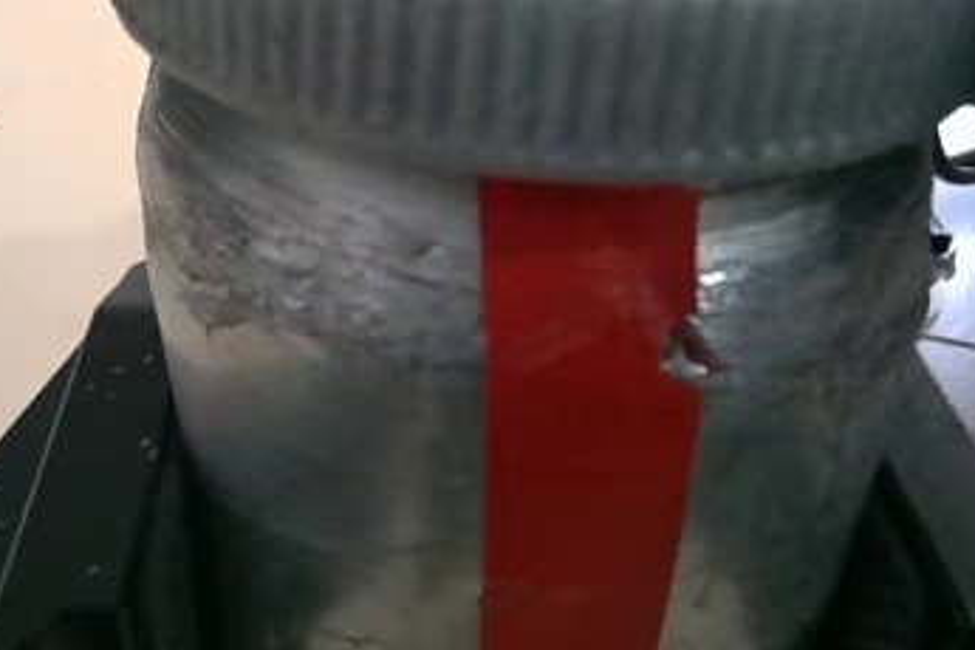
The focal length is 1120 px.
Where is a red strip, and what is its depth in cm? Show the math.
Position in the image: (586, 264)
Endpoints: (488, 529), (681, 533)
Span in the image = sqrt((681 - 488)^2 + (533 - 529)^2) = 193 px
Actual span ≈ 1.0 cm
Distance = focal length * actual span / span in the image = 1120 * 1.0 / 193 = 5.8 cm
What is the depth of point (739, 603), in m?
0.061
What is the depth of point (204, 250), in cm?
5.9
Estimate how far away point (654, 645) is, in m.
0.061
